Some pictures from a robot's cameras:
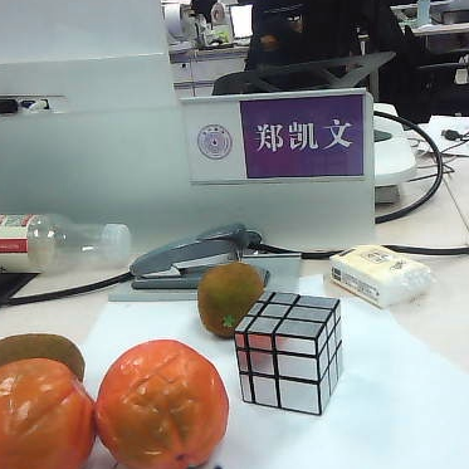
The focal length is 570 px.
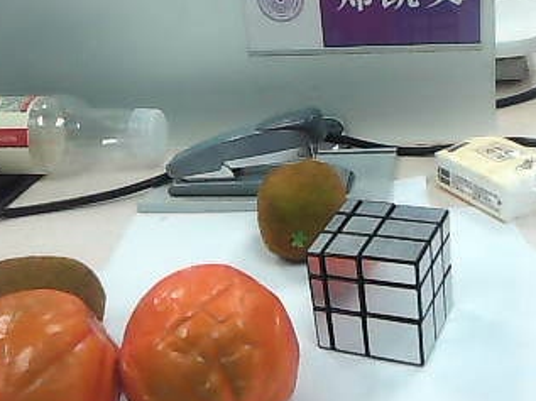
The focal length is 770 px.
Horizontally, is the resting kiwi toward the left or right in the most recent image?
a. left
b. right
a. left
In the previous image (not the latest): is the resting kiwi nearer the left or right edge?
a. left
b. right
a. left
